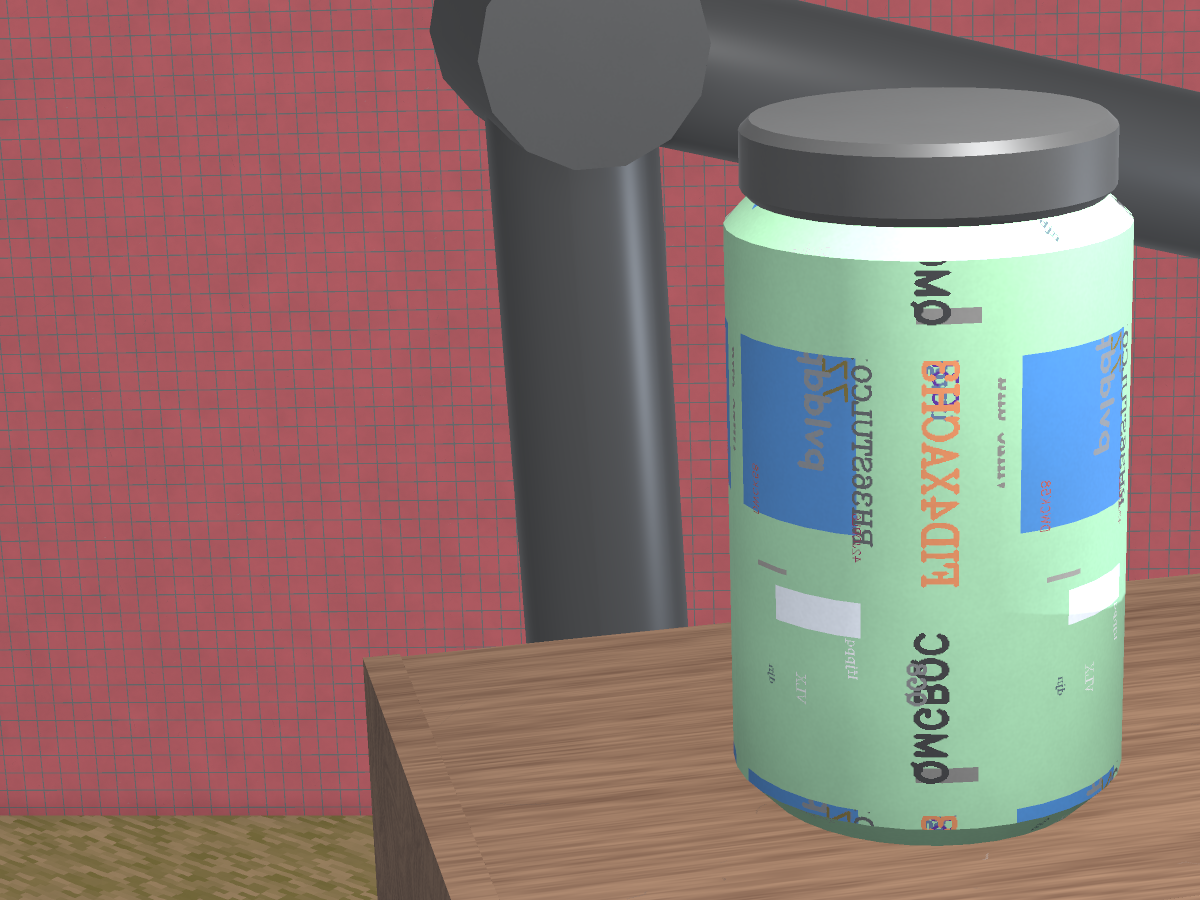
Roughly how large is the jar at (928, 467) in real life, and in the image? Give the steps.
Physical size: about 14.8 cm
Opposite edges: (928, 87), (928, 845)
Size in pixels = 845 - 87 = 758 px
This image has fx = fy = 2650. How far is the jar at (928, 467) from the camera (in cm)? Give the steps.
Depth = focal length * physical size / size in pixels = 2650 * 14.8 / 758 = 51.7 cm
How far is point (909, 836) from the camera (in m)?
0.502
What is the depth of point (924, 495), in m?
0.480
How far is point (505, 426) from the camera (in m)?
3.954
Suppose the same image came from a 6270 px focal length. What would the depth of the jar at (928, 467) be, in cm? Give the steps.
Depth = focal length * physical size / size in pixels = 6270 * 14.8 / 758 = 122.4 cm
